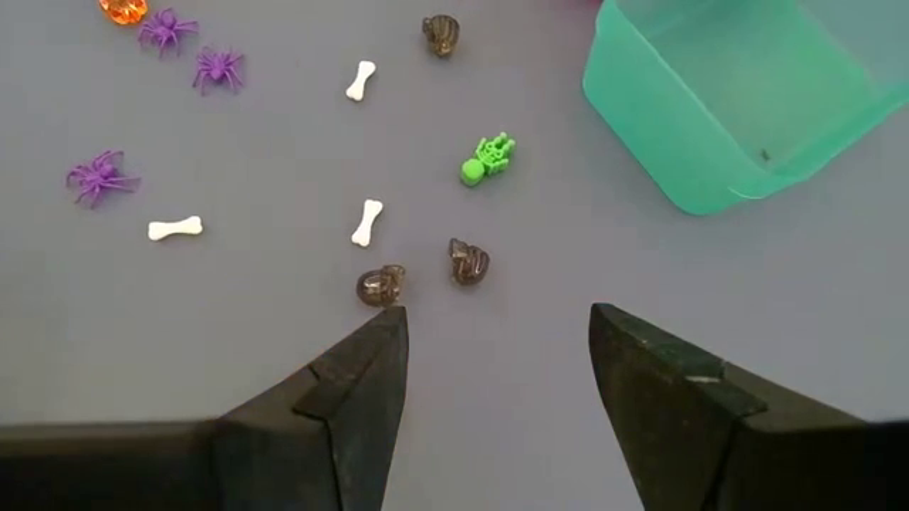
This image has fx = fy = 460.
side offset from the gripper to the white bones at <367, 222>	Left 5.4 cm.
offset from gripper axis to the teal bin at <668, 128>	Right 9.5 cm, then up 3.5 cm.
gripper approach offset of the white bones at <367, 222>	13.2 cm.
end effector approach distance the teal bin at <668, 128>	13.5 cm.
